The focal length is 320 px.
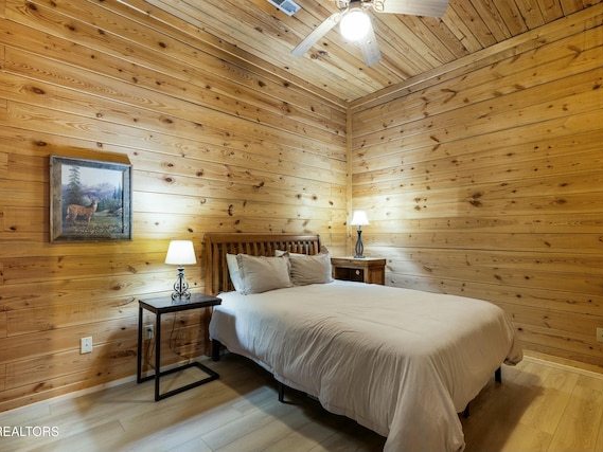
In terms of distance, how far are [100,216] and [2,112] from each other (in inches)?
33.7

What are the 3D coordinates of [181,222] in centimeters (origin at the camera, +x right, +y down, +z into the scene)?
(-108, -3, 293)

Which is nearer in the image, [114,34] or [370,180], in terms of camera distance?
[114,34]

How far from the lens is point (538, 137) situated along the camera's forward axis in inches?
117

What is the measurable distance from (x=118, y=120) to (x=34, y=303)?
4.78 ft

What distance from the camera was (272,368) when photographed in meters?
2.22

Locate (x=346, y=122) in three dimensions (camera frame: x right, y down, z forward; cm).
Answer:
(64, -149, 466)

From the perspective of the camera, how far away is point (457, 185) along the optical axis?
3.52 meters

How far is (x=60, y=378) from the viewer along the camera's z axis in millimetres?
2296

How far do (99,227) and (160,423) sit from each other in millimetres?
1447

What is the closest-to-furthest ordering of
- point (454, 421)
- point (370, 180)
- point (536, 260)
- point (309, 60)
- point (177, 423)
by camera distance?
point (454, 421) < point (177, 423) < point (536, 260) < point (309, 60) < point (370, 180)

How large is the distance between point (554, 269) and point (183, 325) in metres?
3.35

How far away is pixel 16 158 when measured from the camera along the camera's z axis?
215 cm

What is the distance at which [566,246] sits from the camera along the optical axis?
2.81 m

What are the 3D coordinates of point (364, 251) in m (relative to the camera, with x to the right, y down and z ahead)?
(0.85, 0.35, 4.39)

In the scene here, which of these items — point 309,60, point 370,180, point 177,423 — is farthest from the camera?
point 370,180

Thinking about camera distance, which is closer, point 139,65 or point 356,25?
point 356,25

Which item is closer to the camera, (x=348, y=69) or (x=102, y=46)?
(x=102, y=46)

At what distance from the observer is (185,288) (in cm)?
276

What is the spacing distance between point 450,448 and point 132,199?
2642 millimetres

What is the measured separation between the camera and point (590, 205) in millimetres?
2693

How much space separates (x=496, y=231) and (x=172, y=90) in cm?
336

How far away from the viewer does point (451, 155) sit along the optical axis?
3.57 metres
